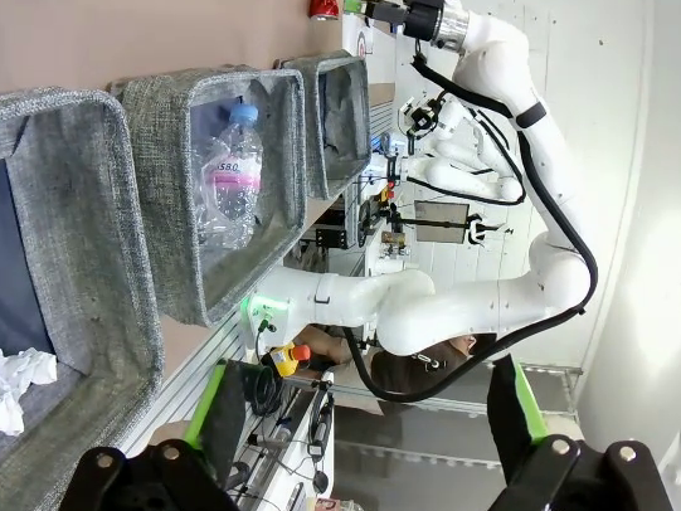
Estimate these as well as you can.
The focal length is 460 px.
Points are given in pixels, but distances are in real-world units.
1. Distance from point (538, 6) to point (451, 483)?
342cm
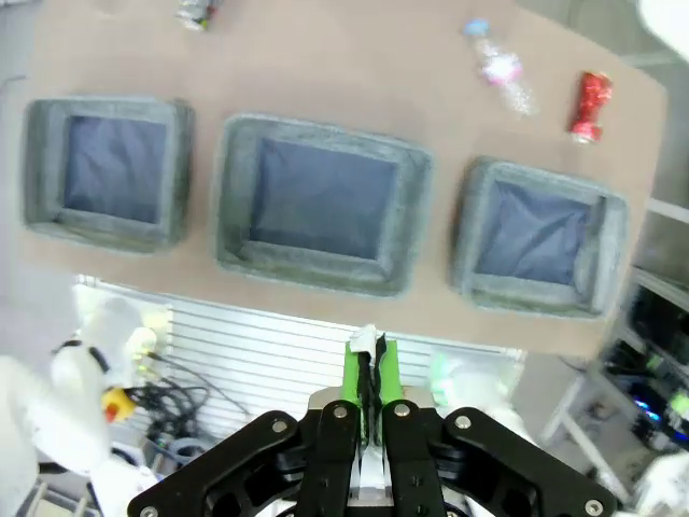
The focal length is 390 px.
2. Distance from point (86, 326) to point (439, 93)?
78cm
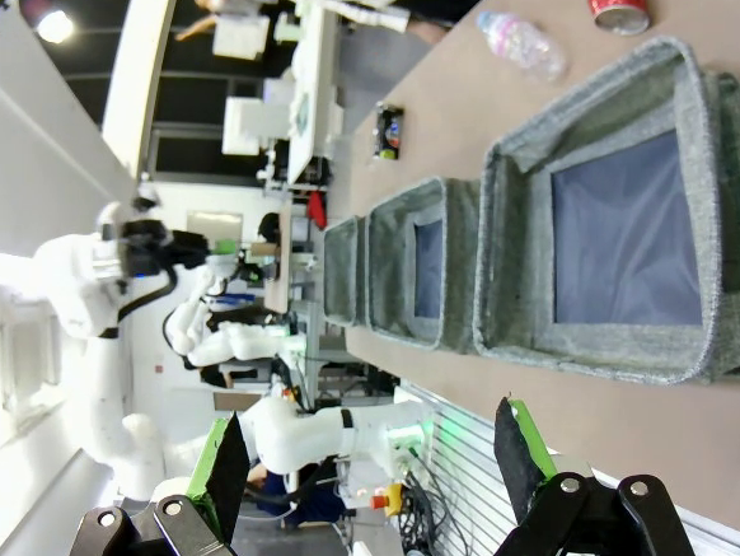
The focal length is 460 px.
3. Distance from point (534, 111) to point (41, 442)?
345cm
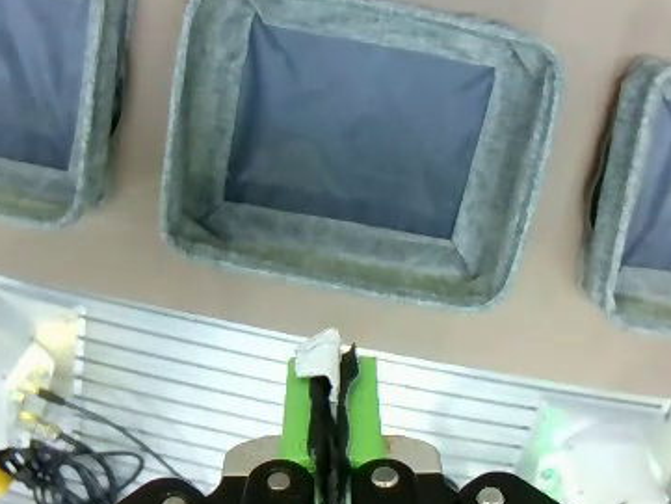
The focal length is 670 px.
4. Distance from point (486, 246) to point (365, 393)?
45cm
